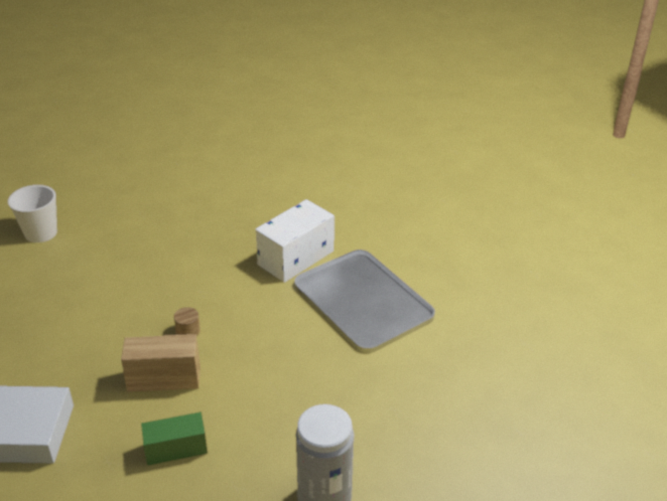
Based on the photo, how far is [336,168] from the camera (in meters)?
1.83

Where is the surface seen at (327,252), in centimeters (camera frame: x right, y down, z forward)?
(-1.2, 0.5, 160.2)

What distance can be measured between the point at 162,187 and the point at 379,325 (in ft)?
1.93

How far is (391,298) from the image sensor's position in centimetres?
150.8

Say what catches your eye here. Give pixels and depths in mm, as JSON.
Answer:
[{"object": "block", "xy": [161, 363], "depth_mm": 1308}, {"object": "cup", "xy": [37, 220], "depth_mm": 1591}, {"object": "box", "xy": [13, 424], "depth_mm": 1239}]

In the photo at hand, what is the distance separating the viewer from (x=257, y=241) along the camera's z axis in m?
1.54

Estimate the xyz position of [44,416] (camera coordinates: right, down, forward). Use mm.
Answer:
(-413, 236, 1252)

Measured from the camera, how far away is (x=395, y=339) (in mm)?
1428

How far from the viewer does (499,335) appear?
144.3cm

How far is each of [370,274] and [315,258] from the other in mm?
107

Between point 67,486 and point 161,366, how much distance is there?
0.699 feet

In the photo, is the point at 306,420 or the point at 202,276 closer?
the point at 306,420

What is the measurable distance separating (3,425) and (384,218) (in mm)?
791

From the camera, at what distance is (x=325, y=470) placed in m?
1.10

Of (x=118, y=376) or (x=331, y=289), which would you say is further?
(x=331, y=289)

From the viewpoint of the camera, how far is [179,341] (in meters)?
1.33

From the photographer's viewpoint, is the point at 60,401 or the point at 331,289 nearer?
the point at 60,401

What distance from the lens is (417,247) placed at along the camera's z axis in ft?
5.34
